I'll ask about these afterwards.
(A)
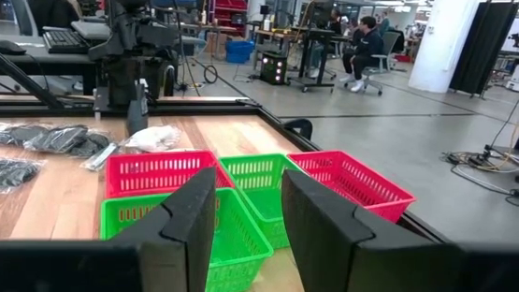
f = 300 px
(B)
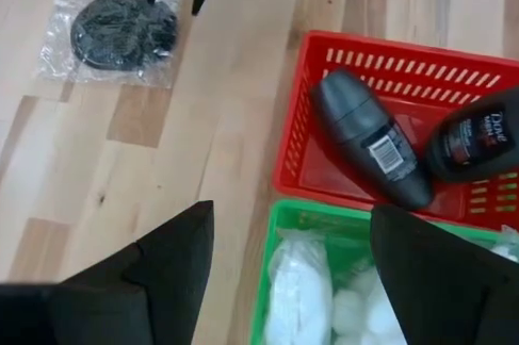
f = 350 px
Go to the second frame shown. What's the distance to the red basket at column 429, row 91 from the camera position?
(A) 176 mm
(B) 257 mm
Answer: B
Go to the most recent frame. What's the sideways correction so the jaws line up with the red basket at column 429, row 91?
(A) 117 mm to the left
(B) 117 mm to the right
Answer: B
